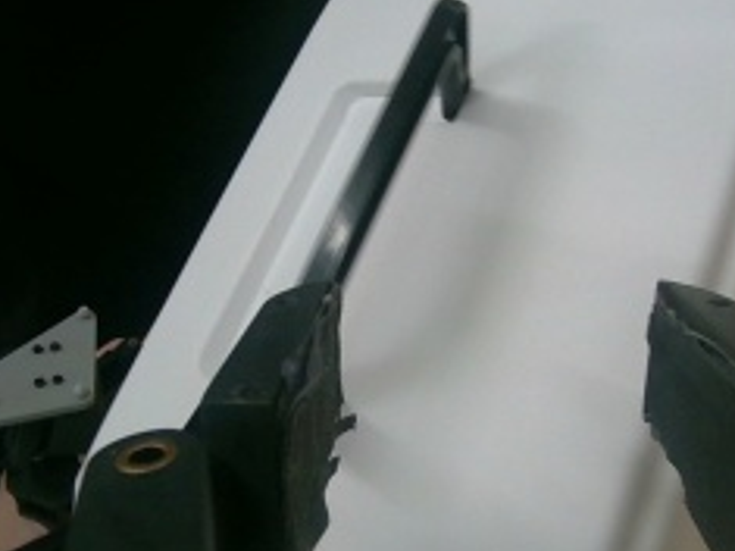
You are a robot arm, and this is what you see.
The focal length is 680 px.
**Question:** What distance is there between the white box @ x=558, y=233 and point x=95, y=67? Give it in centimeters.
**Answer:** 105.9 centimeters

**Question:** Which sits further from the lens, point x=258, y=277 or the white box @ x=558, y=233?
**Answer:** point x=258, y=277

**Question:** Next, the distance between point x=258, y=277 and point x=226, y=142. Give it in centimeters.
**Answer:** 102.5 centimeters

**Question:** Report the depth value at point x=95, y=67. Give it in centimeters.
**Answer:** 107.9 centimeters

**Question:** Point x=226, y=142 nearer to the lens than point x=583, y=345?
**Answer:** no

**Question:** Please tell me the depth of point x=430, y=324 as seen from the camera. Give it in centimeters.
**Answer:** 18.2 centimeters

